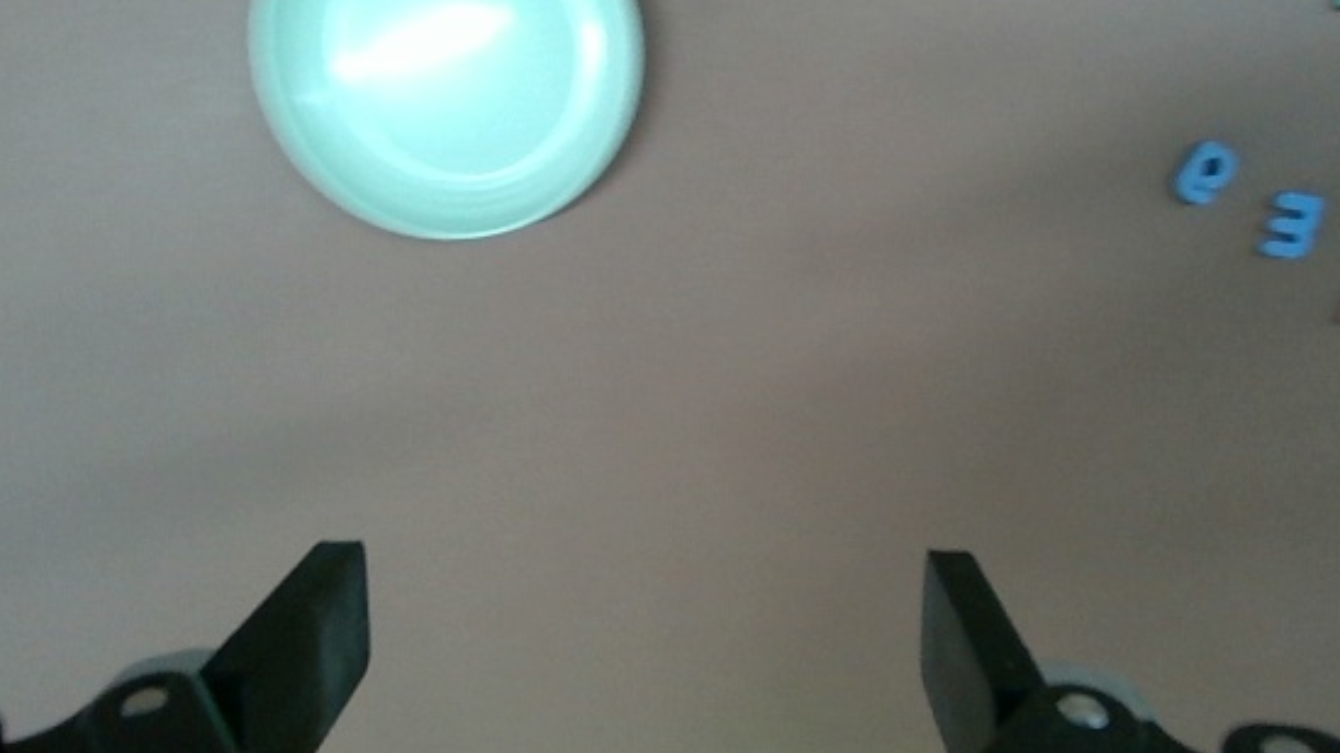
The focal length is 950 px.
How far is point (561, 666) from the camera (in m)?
0.600
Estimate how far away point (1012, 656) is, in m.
0.117
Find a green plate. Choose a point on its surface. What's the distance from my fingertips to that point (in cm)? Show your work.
Where the fingertips would meet: at (647, 596), depth ≈ 16.4 cm
Green plate: at (447, 47), depth ≈ 51.5 cm
Ahead = object depth - fingertip depth = 51.5 - 16.4 = 35.1 cm
Right of the fingertips ≈ -13.1 cm
Down from the fingertips ≈ -16.7 cm
Total distance = √(ahead² + right² + down²) = √(35.1² + (-13.1)² + (-16.7)²) = 41.0 cm
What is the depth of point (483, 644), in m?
0.597
